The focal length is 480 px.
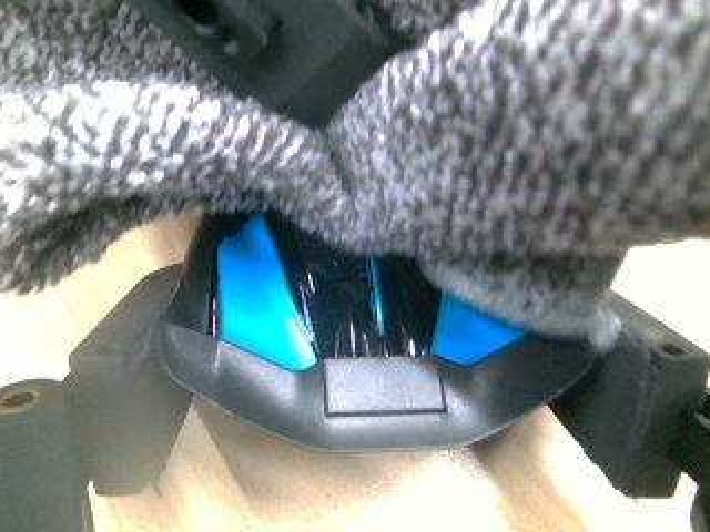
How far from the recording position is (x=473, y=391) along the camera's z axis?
7.2cm

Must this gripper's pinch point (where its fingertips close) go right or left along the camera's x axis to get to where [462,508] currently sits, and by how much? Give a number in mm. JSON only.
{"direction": "right", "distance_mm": 20}

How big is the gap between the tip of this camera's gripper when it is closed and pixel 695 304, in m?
0.079

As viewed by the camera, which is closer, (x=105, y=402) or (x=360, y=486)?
(x=105, y=402)

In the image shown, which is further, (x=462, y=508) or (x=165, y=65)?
(x=462, y=508)

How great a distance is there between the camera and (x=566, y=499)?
3.72 inches

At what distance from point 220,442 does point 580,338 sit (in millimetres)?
69

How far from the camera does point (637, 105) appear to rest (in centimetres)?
3.7

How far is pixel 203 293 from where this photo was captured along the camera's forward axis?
0.080 m

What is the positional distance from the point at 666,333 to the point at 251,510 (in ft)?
0.256

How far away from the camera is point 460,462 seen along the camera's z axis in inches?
3.81

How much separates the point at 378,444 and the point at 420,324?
21 mm

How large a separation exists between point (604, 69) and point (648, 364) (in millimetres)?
53

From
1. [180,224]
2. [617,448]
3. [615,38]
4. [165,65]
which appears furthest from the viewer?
[180,224]

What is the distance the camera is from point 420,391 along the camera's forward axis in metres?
0.071

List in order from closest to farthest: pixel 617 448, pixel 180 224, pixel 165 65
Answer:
pixel 165 65 → pixel 617 448 → pixel 180 224

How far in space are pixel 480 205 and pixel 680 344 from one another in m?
0.050

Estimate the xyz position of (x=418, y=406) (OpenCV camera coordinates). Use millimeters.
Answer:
(9, 20, 70)

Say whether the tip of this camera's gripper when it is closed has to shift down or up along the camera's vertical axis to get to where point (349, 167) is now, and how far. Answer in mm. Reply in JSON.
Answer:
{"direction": "up", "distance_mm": 18}

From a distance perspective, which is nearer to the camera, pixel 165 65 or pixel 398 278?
pixel 165 65

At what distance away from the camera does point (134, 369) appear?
71 mm

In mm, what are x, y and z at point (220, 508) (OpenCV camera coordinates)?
(-26, 46, 90)

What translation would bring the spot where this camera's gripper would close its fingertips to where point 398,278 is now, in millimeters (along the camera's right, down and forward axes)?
(7, -4, -30)

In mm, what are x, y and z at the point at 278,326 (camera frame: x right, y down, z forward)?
(-12, 10, 76)

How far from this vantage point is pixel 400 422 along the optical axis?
0.068 m

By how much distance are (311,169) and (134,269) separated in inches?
2.98

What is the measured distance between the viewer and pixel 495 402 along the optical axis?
71 mm
